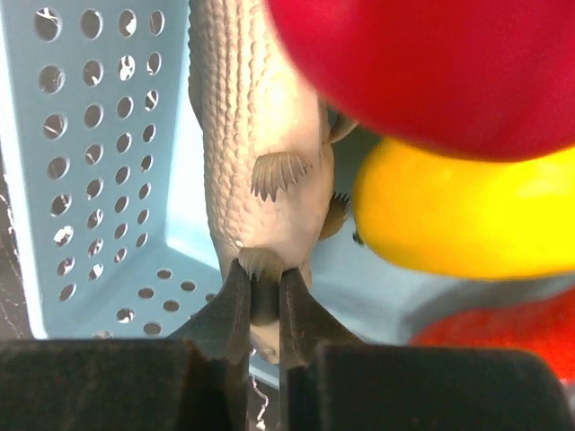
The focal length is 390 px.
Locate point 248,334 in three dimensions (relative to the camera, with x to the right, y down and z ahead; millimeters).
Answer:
(-8, 25, 80)

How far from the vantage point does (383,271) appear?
184mm

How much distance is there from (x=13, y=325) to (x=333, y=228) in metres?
0.344

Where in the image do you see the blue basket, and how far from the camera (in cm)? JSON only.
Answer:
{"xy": [70, 171], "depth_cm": 13.0}

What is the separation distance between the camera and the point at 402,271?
18.0 cm

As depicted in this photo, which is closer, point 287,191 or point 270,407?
point 287,191

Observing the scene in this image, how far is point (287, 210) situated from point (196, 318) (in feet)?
0.140

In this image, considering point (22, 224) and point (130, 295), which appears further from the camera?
point (130, 295)

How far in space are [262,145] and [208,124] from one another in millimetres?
23

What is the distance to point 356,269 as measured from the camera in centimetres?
18.8

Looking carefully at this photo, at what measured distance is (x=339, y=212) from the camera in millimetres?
151

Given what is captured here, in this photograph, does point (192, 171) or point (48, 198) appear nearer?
point (48, 198)

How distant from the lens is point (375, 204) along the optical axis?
0.416 feet

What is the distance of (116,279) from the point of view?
177 millimetres

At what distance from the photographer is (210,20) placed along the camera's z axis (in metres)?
0.107

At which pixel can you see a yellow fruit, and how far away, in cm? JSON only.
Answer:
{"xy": [501, 215], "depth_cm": 10.3}

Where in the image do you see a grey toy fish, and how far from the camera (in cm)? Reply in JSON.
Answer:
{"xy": [259, 135], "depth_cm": 11.1}

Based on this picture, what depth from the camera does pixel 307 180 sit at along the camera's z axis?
4.48 inches

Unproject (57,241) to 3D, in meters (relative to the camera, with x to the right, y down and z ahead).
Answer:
(-0.083, 0.010, 0.137)

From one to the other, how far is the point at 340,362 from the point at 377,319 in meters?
0.173
